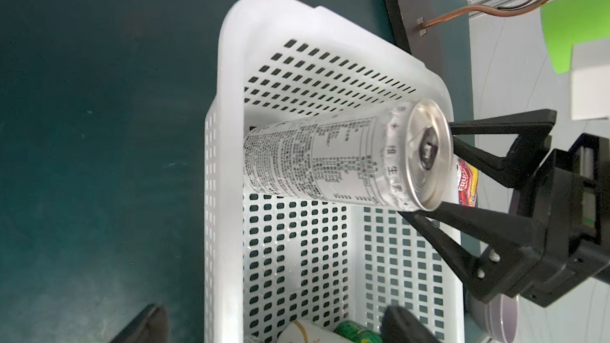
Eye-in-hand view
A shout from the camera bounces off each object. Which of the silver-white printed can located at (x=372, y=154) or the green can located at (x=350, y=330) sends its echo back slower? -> the green can
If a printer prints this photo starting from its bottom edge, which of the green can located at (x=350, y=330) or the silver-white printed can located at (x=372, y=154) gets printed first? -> the green can
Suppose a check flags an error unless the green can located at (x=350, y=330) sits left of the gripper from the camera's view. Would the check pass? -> no
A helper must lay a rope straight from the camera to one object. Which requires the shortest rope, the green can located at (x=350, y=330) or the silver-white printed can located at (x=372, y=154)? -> the silver-white printed can
